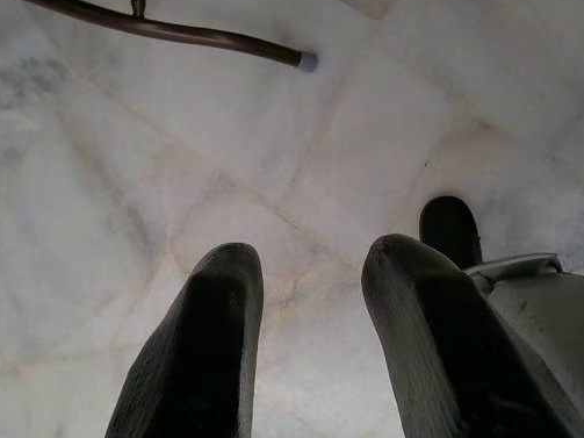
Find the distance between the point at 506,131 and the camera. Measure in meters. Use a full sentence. The distance from the camera to the point at 506,131 is 0.624m.
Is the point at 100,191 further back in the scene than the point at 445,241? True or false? True.
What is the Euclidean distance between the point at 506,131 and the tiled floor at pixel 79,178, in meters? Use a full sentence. The vector from the point at 506,131 to the tiled floor at pixel 79,178 has a length of 0.637m.
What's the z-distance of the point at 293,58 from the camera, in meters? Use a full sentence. The depth of the point at 293,58 is 0.634m.
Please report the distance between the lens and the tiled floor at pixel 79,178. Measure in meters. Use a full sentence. The tiled floor at pixel 79,178 lies at roughly 0.753m from the camera.
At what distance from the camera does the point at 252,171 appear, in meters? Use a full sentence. The point at 252,171 is at a depth of 0.688m.
